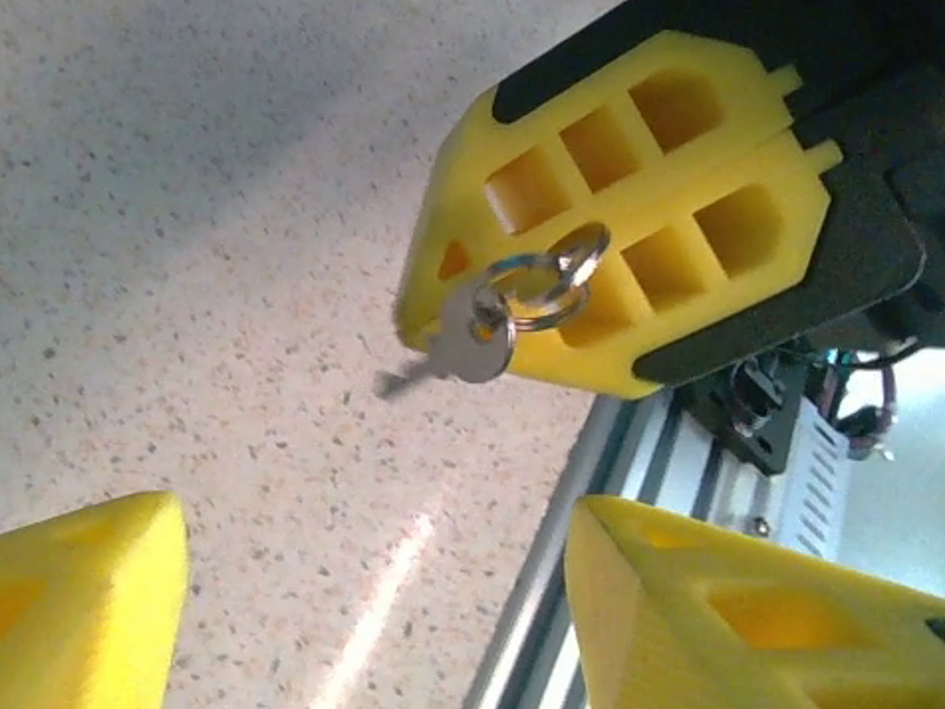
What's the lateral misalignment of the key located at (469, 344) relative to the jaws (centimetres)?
Right: 1.3 centimeters.
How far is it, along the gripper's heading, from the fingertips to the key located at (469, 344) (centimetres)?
2.4 centimeters.
